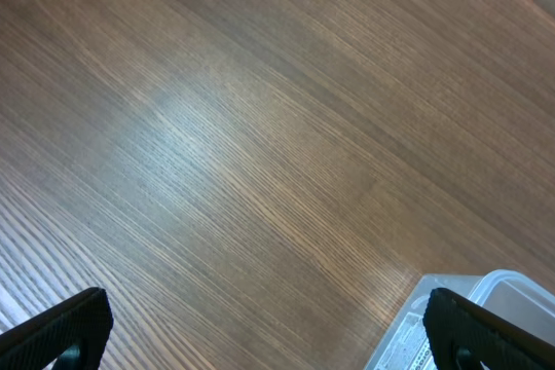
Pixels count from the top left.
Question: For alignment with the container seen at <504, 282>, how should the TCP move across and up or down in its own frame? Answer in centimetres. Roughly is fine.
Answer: Right by 16 cm / down by 9 cm

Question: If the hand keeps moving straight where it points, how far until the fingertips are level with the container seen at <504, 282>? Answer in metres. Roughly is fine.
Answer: 0.11 m

